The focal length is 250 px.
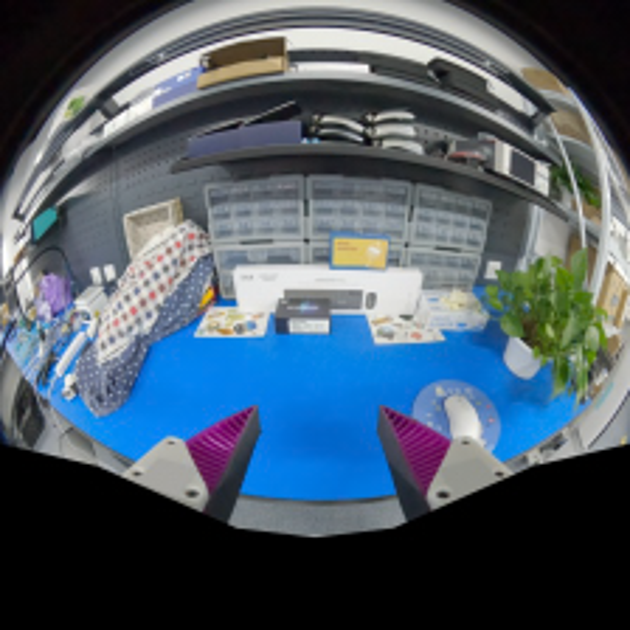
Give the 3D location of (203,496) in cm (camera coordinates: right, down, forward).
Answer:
(-3.9, 6.4, 6.0)

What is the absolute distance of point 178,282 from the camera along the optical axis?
24.77 inches

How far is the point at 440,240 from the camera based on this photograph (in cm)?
64.1

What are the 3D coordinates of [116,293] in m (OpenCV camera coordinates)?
(-0.599, -0.061, 0.555)

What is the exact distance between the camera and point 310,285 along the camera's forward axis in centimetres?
66.6

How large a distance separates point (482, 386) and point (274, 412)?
1.560 feet

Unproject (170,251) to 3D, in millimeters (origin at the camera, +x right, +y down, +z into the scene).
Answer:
(-423, -182, 610)

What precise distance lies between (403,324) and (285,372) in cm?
36.0

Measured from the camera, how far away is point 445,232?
625mm

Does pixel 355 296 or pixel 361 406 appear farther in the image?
pixel 355 296

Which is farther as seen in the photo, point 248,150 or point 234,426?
point 248,150

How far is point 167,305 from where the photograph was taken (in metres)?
0.603

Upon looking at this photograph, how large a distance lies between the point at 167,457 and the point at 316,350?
51.9 centimetres

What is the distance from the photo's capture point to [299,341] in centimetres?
61.7

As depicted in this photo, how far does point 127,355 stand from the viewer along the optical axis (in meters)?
0.500

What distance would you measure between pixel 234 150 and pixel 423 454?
559 mm

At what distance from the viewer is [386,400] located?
1.517 ft

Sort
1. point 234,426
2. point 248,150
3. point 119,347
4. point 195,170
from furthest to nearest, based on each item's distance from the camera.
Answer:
point 195,170
point 119,347
point 248,150
point 234,426

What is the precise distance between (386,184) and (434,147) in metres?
0.307

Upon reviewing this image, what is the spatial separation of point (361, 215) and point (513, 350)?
1.801 feet

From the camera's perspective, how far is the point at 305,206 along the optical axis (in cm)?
60.9

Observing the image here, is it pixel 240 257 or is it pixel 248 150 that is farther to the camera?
pixel 240 257

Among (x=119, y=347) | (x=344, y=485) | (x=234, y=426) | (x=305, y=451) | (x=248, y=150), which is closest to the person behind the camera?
(x=234, y=426)
